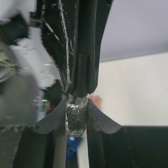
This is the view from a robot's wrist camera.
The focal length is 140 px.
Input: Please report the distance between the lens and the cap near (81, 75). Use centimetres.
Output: about 11 centimetres
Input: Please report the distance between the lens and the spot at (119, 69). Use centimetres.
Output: about 78 centimetres
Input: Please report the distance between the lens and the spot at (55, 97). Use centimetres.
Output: about 58 centimetres
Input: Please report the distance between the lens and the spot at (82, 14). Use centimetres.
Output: about 10 centimetres
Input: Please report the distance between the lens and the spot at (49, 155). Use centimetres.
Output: about 6 centimetres
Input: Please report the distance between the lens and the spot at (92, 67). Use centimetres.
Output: about 11 centimetres
